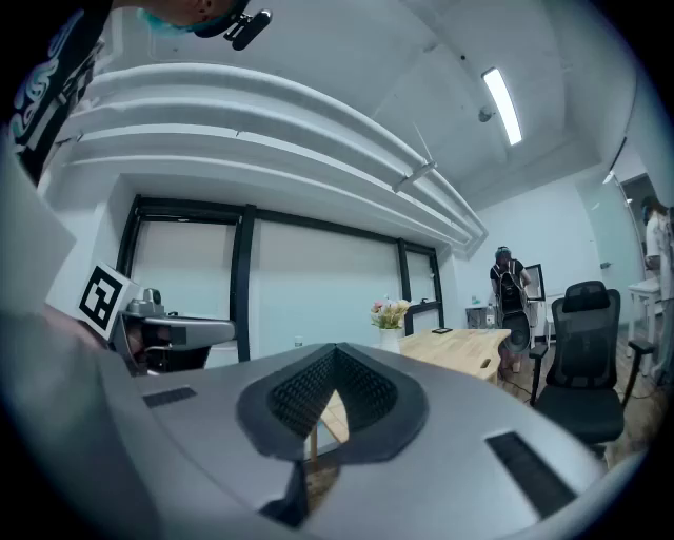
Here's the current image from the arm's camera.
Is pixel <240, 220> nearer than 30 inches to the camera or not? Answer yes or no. no
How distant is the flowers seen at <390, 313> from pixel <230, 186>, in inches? Roughly 45.8 inches.
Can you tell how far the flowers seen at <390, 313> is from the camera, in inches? That's 22.9 inches.
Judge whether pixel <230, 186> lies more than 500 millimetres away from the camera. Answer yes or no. yes
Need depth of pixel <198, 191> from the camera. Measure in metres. 0.817 metres, roughly.
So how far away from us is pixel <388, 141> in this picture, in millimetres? It's roughly 823 millimetres from the lens.
